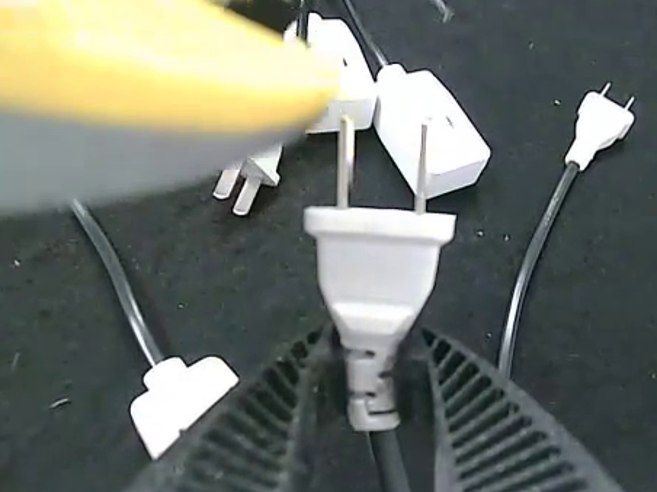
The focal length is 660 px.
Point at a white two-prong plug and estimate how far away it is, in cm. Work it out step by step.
Pixel: (377, 254)
Endpoints: (318, 256), (431, 289)
Span in the image = sqrt((431 - 318)^2 + (289 - 256)^2) = 118 px
Real span: about 1.9 cm
Distance from the camera = focal length * real span / span in the image = 660 * 1.9 / 118 = 10.6 cm
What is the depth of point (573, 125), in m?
0.294
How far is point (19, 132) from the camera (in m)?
0.058
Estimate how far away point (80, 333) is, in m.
0.202
